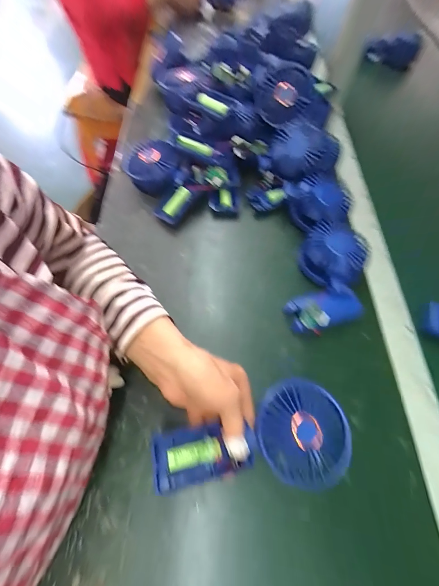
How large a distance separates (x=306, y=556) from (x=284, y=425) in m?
0.12

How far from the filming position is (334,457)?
0.24m

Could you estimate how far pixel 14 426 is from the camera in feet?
0.52

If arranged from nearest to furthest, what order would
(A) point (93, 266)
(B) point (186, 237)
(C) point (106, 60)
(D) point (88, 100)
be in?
1. (A) point (93, 266)
2. (B) point (186, 237)
3. (C) point (106, 60)
4. (D) point (88, 100)

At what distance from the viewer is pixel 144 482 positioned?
0.862ft

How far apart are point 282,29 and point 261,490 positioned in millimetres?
737

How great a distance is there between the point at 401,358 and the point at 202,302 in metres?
0.26

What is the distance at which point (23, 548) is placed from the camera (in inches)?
6.00

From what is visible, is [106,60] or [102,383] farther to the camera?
[106,60]

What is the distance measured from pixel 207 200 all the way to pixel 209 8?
66.7 cm

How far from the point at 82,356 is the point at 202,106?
0.40m

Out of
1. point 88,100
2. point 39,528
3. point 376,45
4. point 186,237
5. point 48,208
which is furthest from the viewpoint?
point 88,100

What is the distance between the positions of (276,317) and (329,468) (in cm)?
17.1

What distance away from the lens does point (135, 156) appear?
0.41 metres

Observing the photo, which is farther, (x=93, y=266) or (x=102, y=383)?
(x=93, y=266)

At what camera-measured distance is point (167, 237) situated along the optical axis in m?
0.39

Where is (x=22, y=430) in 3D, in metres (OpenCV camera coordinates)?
(-0.121, 0.084, 0.160)

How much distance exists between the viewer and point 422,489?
265mm

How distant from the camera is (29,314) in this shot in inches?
6.71

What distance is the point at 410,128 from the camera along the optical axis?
737 mm

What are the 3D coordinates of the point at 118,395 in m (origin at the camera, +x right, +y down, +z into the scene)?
(-0.116, 0.117, 0.299)

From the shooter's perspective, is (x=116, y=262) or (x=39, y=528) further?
(x=116, y=262)

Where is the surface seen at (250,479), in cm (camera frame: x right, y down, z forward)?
(3.2, 19.3, 27.0)
